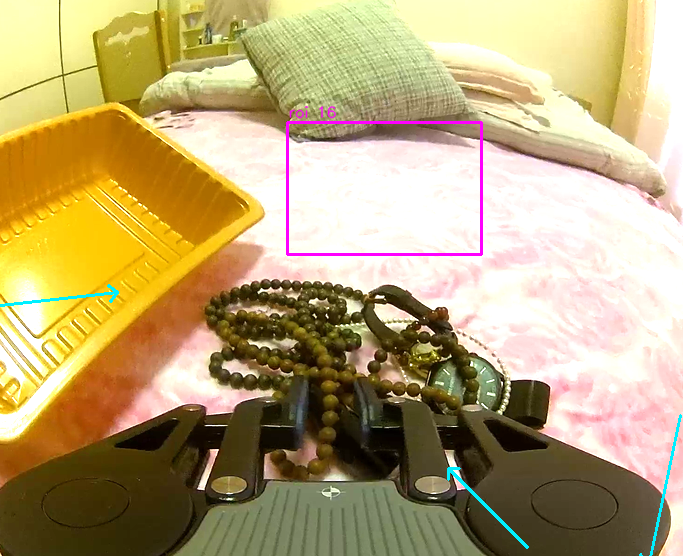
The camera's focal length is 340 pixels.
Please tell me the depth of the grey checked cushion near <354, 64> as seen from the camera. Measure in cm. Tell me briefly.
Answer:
Around 59.6 centimetres.
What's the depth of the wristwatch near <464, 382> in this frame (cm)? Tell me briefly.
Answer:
Approximately 18.6 centimetres.
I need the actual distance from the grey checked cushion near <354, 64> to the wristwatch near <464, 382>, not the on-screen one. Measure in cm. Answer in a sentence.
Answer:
They're about 63.6 centimetres apart.
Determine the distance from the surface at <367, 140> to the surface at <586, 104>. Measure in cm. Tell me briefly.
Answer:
Roughly 193.7 centimetres in a straight line.
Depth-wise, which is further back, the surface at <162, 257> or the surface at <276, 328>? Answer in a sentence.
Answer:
The surface at <162, 257> is more distant.
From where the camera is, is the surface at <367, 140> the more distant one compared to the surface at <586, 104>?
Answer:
No.
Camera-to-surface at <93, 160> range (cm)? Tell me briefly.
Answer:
About 27.2 centimetres.
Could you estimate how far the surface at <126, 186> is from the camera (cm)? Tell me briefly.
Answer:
Around 28.9 centimetres.
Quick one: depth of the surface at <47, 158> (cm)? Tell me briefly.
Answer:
Estimated at 22.0 centimetres.
